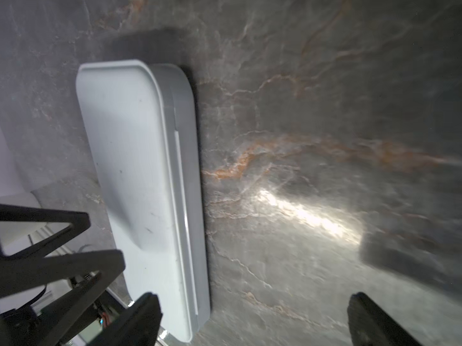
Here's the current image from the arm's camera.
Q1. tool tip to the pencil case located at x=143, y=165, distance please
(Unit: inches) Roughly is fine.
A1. 4 inches

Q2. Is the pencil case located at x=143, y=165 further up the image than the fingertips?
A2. yes

